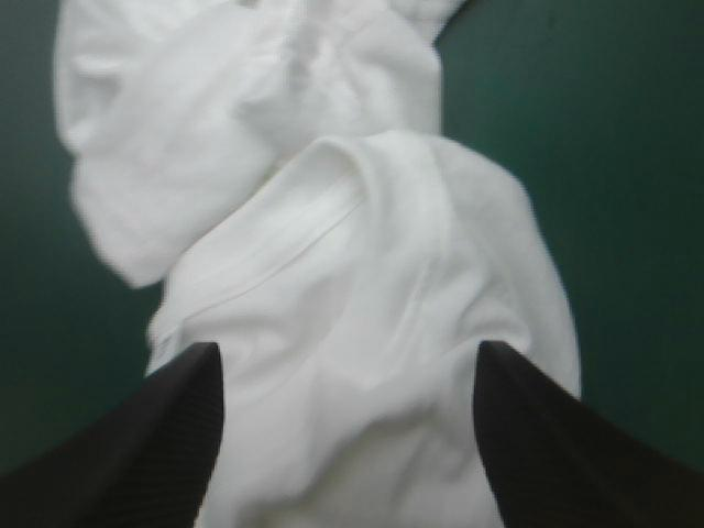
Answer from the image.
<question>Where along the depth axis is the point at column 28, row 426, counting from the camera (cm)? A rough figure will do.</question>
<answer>around 23 cm</answer>
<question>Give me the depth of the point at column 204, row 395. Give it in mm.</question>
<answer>around 105 mm</answer>
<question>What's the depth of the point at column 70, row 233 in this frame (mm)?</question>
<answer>around 238 mm</answer>
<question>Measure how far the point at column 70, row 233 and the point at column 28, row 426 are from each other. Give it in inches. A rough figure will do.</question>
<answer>around 3 in</answer>
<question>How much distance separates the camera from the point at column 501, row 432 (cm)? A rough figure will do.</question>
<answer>around 10 cm</answer>
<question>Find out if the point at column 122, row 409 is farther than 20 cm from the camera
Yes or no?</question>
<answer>no</answer>
